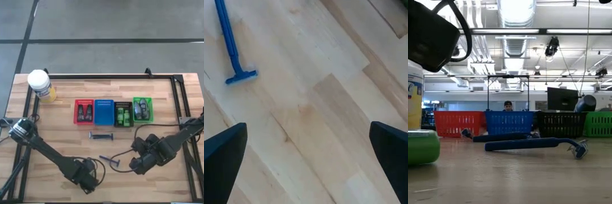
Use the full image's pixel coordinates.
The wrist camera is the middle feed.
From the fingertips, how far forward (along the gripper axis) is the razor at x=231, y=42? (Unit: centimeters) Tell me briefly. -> Along the tool axis, the razor at x=231, y=42 sits beyond the tool tip by 13.3 centimeters.
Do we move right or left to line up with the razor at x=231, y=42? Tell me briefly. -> To reach the razor at x=231, y=42, the hand has to go left.
